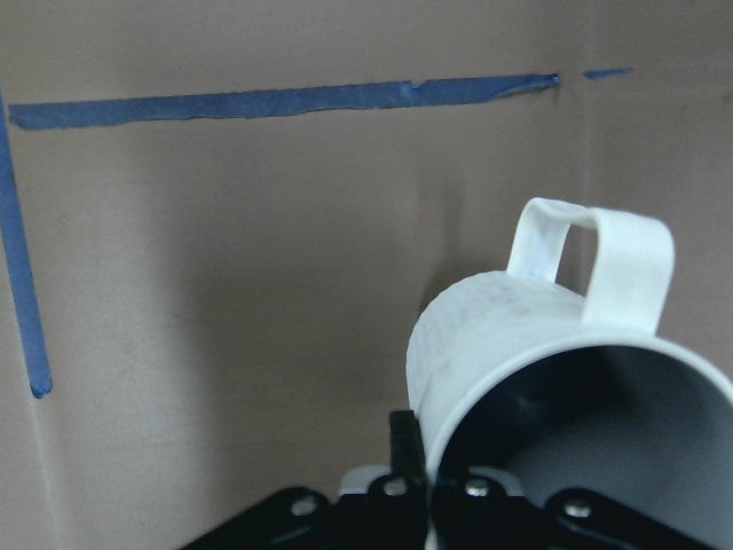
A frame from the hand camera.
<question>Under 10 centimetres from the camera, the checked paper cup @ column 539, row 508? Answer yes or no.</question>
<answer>Not in frame</answer>
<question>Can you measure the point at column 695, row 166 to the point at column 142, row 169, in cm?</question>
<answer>22.5 centimetres</answer>
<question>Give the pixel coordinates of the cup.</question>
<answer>column 515, row 356</answer>
